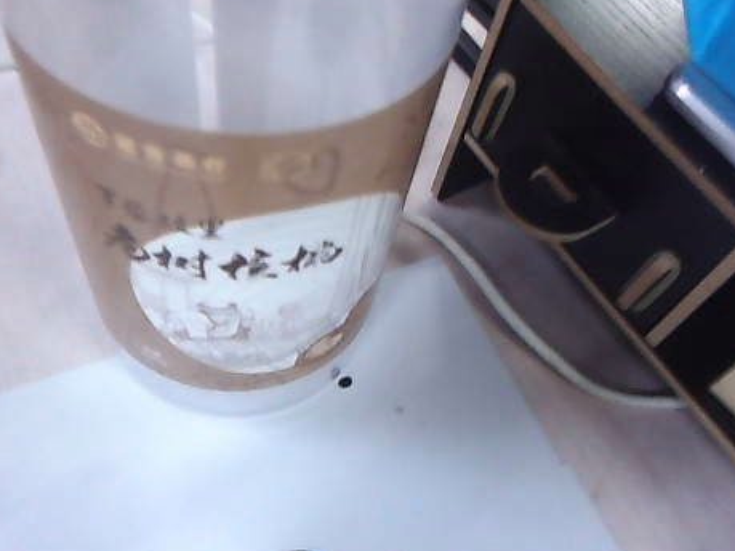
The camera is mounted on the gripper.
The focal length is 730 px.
**Question:** Camera-to-point <682, 188> range?
(A) 21.1 cm (B) 11.8 cm
**Answer:** A

**Question:** Point <433, 263> vs point <258, 132>: is the first one farther from the camera?
(A) No (B) Yes
**Answer:** B

**Question:** Camera-to-point <234, 84> range?
(A) 12.5 cm (B) 8.7 cm
**Answer:** A

**Question:** I want to know how far point <218, 247> is from the camera.
(A) 32.9 cm (B) 130.8 cm (C) 16.5 cm (D) 65.6 cm
**Answer:** C

**Question:** I'd like the distance from the camera to point <401, 95>.
(A) 14.5 cm (B) 31.8 cm (C) 6.6 cm
**Answer:** A

**Question:** How far off is point <401, 95> from point <682, 188>?
(A) 2.6 cm (B) 10.6 cm (C) 5.3 cm (D) 21.4 cm
**Answer:** B

